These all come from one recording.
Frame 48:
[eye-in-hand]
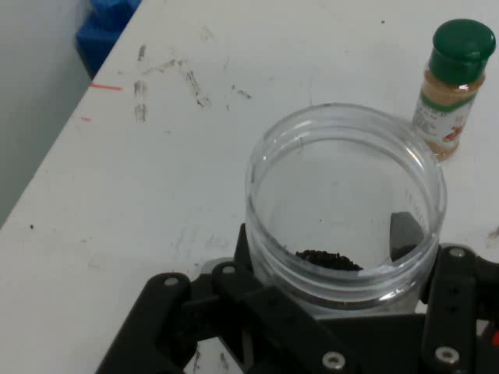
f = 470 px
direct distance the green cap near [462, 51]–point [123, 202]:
0.25 metres
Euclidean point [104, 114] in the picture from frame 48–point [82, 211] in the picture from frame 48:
0.10 metres
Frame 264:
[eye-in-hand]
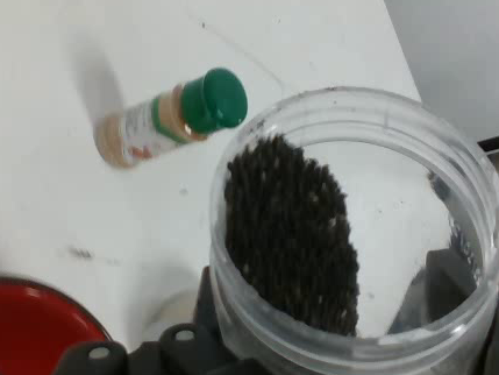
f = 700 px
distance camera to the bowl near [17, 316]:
0.33 metres
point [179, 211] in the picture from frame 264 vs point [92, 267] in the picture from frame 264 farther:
point [179, 211] in the picture from frame 264
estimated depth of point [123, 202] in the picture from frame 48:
0.36 metres
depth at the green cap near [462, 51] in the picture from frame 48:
0.28 metres
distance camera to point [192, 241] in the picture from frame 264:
0.50 metres
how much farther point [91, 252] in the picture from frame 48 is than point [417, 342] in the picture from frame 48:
0.23 metres
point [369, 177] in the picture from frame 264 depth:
0.19 metres
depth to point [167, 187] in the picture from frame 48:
0.36 metres
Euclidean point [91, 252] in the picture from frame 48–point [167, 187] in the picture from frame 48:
0.07 metres
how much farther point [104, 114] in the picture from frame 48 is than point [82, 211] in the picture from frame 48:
0.06 metres
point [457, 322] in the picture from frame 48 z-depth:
0.11 metres
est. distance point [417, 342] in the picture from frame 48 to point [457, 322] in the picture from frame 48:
0.01 metres
